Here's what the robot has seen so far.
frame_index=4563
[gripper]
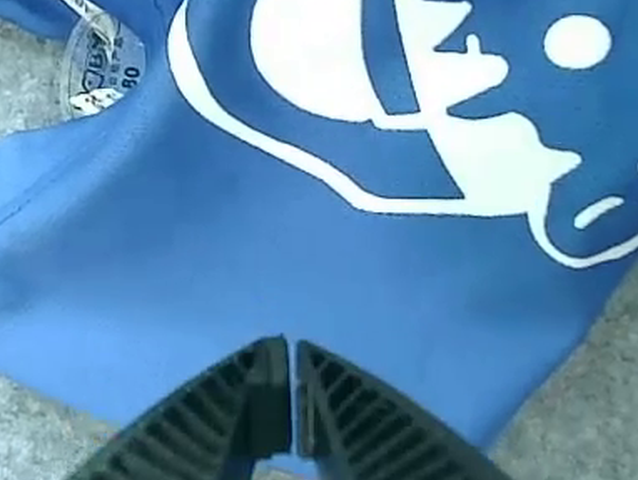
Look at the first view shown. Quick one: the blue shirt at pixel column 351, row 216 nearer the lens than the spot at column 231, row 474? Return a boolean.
False

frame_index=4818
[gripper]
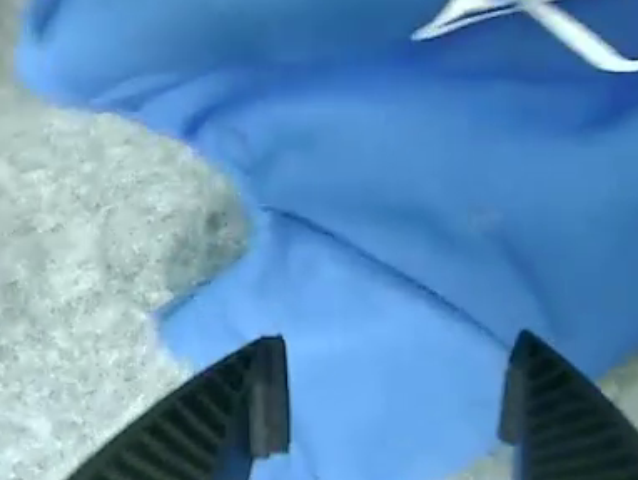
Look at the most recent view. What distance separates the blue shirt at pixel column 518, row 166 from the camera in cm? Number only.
18.0

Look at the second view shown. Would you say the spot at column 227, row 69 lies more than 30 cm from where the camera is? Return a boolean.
False

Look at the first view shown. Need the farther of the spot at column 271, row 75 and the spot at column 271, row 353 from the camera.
spot at column 271, row 75

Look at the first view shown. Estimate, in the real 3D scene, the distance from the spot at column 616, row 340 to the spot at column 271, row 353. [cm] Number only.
12.5

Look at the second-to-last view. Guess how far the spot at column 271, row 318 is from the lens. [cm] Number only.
18.8

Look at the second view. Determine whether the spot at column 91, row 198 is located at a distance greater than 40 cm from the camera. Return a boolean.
False

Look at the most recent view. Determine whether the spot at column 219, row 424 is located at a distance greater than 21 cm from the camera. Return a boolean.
False

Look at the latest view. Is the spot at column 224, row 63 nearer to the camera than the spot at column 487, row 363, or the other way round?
spot at column 224, row 63

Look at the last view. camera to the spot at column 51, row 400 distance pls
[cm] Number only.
20.9

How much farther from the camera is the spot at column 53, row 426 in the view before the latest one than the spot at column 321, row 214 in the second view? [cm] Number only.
6.0

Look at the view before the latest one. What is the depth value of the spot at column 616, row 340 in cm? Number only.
21.3

